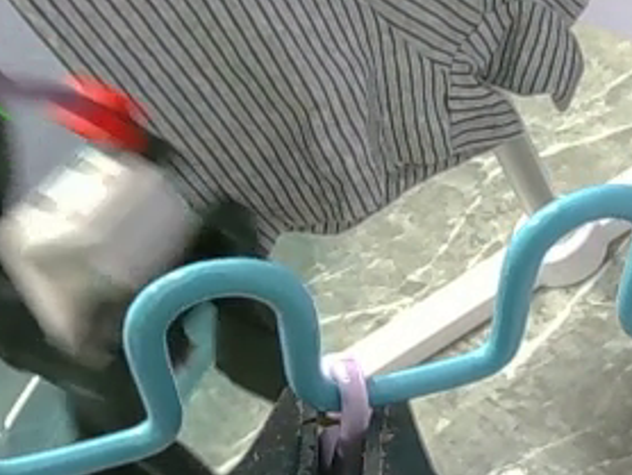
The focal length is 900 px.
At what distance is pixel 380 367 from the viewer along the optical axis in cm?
59.2

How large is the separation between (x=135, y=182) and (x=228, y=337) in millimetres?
111

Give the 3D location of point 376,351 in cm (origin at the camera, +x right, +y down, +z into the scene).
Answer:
(4.1, 7.7, 60.1)

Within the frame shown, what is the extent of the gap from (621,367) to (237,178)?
10.48 inches

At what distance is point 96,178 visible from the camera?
0.303 metres

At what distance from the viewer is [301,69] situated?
15.10 inches

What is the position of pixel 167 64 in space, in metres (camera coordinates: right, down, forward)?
(-0.058, -0.068, 0.365)

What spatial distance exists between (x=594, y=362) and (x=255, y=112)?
27.3 cm

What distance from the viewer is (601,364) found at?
525mm

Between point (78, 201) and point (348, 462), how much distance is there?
0.665ft

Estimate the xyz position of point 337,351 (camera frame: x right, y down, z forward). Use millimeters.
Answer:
(16, 83, 649)

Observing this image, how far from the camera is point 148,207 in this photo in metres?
0.301

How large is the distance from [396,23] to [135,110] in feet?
0.382

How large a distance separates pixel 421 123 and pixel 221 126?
3.97 inches

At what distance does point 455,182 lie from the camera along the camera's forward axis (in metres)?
0.698

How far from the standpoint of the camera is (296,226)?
0.431m

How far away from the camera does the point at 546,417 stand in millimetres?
522

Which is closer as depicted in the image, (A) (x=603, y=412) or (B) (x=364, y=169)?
(B) (x=364, y=169)

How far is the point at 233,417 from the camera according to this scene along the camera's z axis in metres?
0.659
